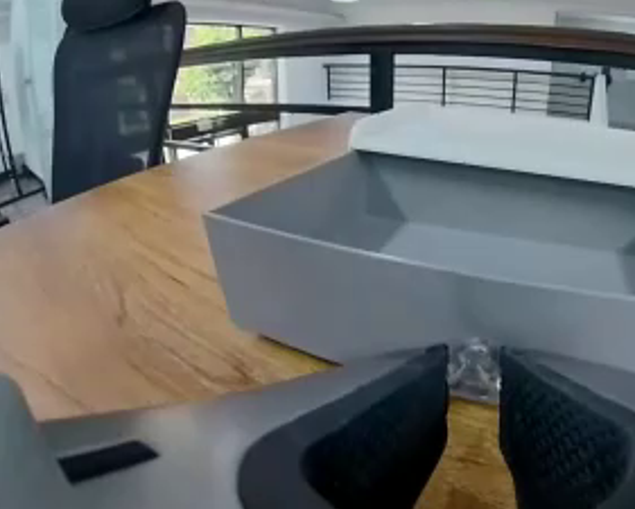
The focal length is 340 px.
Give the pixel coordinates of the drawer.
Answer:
(502, 259)

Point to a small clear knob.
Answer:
[473,374]

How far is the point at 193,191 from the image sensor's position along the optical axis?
0.437 meters

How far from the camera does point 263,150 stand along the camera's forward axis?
56.3 centimetres

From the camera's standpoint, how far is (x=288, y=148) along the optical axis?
0.567 meters

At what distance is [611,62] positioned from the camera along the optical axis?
455mm

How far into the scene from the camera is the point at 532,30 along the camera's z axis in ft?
1.772

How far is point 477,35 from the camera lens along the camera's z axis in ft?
2.044

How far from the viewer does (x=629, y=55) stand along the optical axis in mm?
417
